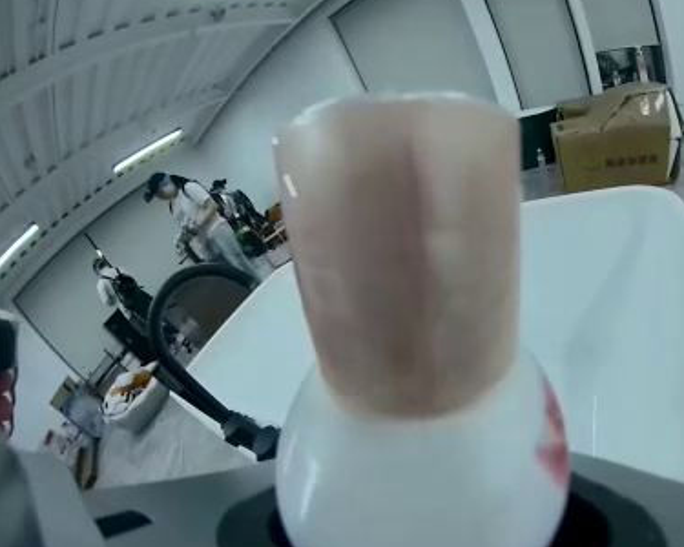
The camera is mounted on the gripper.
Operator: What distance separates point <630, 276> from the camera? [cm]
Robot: 42.2
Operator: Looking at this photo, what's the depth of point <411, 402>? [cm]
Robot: 6.4
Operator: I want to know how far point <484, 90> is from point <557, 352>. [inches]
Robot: 132.4
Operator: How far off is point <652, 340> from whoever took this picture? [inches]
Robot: 11.8
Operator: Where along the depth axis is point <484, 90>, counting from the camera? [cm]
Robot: 271.5
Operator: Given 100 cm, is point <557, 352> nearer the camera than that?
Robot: yes
